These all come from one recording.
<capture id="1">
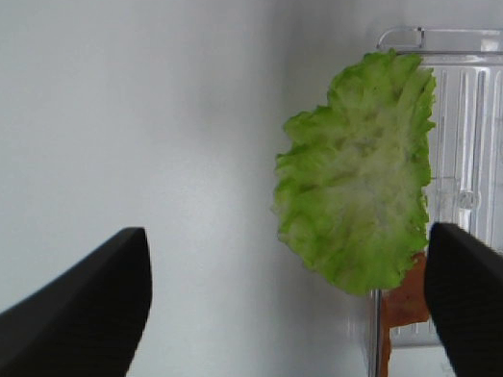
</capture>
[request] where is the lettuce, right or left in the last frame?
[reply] right
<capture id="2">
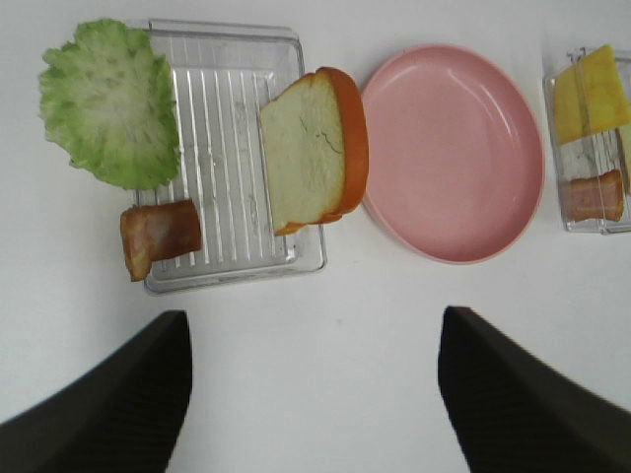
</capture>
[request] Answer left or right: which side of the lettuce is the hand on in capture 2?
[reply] right
